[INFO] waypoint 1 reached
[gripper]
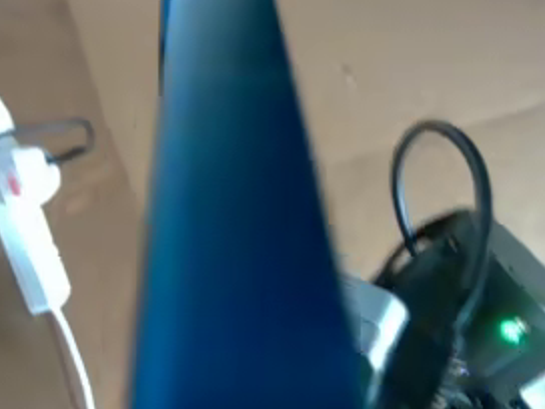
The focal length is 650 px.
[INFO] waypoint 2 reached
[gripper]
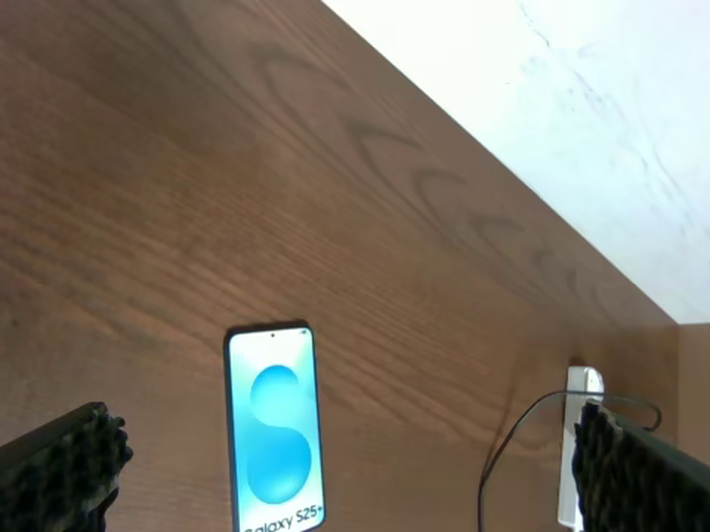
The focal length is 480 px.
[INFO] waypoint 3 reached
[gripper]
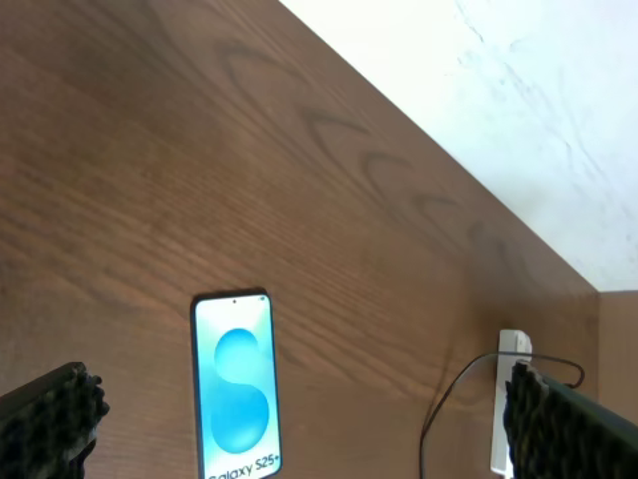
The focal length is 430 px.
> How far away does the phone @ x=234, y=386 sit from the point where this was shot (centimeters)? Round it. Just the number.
36
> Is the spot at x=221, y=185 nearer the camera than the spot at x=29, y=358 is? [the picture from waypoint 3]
no
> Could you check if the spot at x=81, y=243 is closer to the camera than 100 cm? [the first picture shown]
yes
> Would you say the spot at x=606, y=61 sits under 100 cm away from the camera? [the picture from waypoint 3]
yes
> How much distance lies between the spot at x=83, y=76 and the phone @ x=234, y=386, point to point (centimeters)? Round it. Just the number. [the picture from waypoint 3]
27
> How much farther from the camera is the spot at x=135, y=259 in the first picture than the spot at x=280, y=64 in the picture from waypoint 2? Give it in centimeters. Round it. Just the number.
49
